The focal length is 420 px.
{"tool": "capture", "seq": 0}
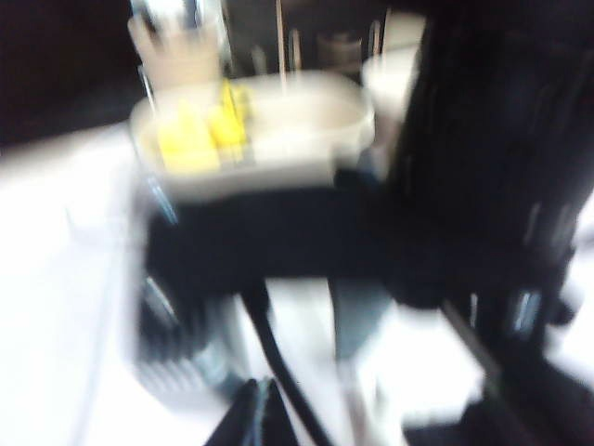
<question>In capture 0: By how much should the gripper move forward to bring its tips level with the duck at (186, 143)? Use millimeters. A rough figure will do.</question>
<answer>230 millimeters</answer>
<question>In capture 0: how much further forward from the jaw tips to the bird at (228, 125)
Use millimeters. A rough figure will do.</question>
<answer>264 millimeters</answer>
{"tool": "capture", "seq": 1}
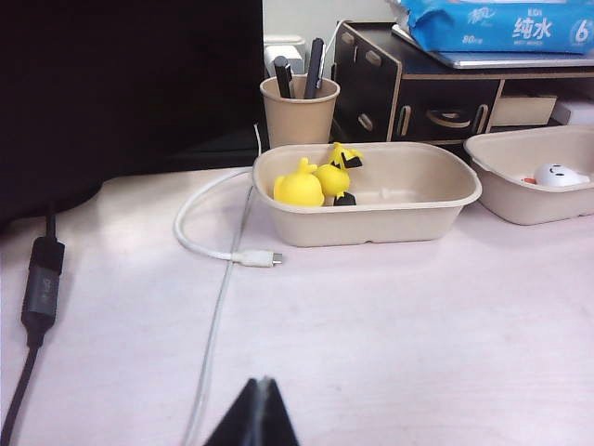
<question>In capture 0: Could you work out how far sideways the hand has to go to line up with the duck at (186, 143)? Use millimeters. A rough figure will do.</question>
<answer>78 millimeters left</answer>
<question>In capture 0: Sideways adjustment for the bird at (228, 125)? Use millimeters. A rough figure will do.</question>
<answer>54 millimeters left</answer>
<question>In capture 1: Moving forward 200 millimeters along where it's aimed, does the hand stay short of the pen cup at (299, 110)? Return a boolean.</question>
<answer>true</answer>
